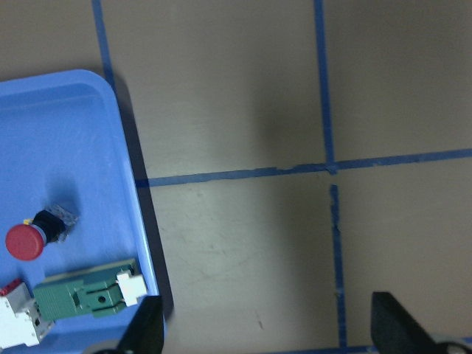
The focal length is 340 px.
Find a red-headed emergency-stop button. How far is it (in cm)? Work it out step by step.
Location: (25, 241)
Opposite edges: (6, 242), (44, 242)
Span in the image = 44 − 6 = 38 px
Physical span ≈ 3.8 cm
Depth = focal length × physical span / span in the image = 340 × 3.8 / 38 = 34.0 cm
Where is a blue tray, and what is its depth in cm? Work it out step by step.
Location: (64, 158)
Opposite edges: (79, 70), (79, 268)
Span in the image = 268 − 70 = 198 px
Physical span ≈ 23.8 cm
Depth = focal length × physical span / span in the image = 340 × 23.8 / 198 = 40.9 cm
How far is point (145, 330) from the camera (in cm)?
12.0
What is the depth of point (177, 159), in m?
0.40
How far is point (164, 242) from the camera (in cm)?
42.1
